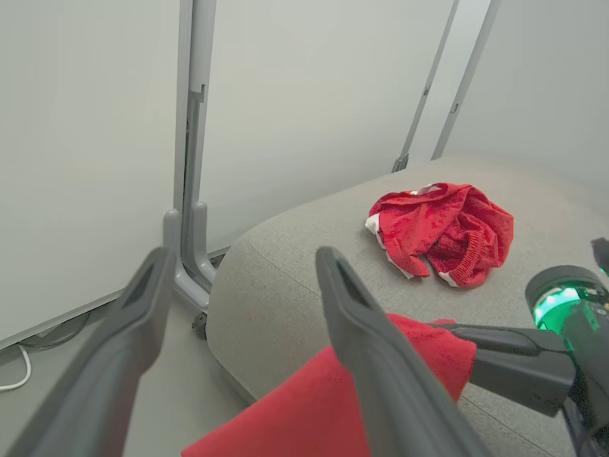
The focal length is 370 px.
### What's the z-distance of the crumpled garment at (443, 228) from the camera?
49.6 centimetres

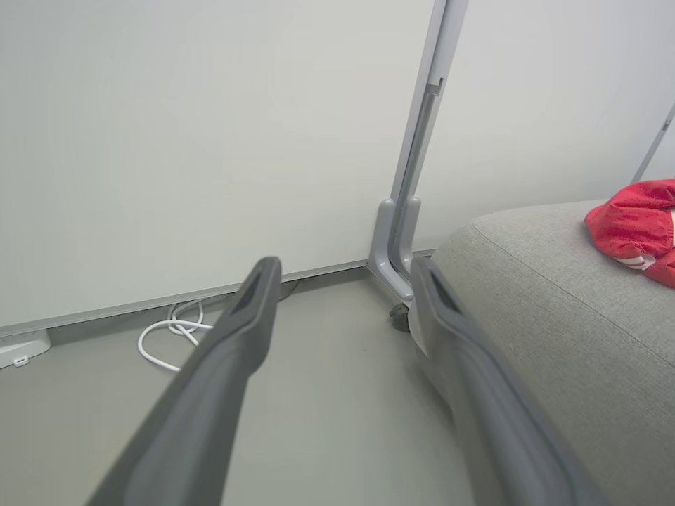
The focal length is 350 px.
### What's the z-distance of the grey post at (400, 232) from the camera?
85.1 centimetres

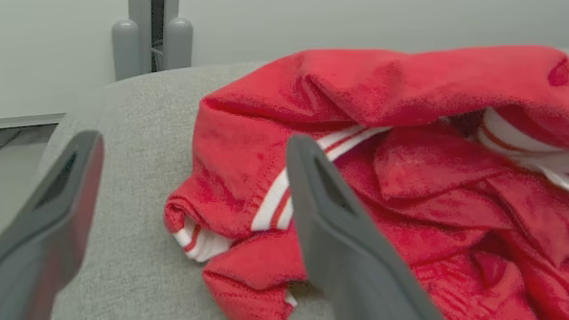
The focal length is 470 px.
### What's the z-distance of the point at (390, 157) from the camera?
21.2 centimetres

